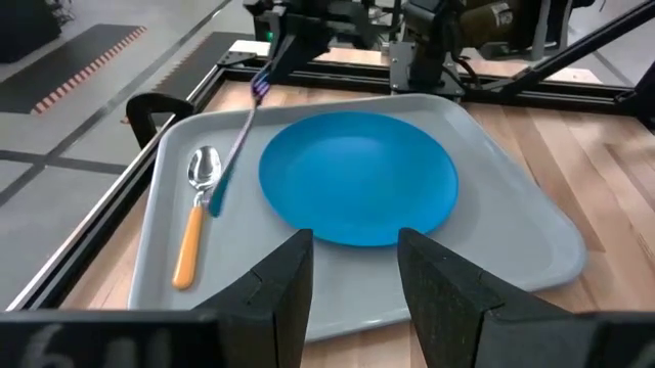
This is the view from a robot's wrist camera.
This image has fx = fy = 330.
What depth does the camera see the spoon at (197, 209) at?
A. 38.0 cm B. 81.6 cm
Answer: A. 38.0 cm
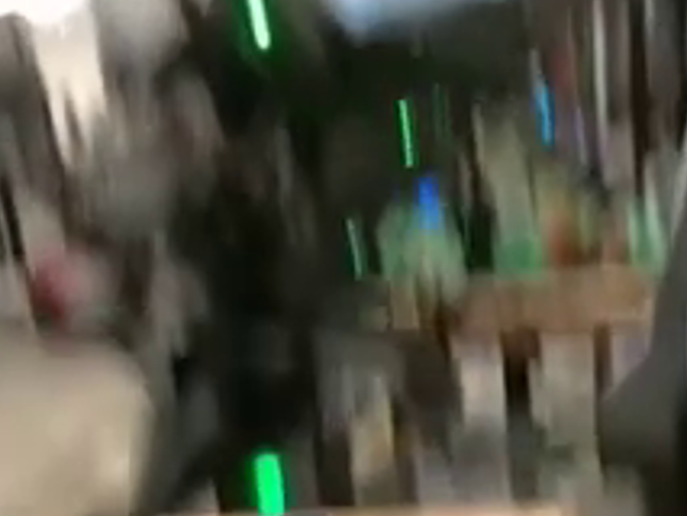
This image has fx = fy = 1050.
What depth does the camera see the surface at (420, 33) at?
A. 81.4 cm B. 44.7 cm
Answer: B. 44.7 cm
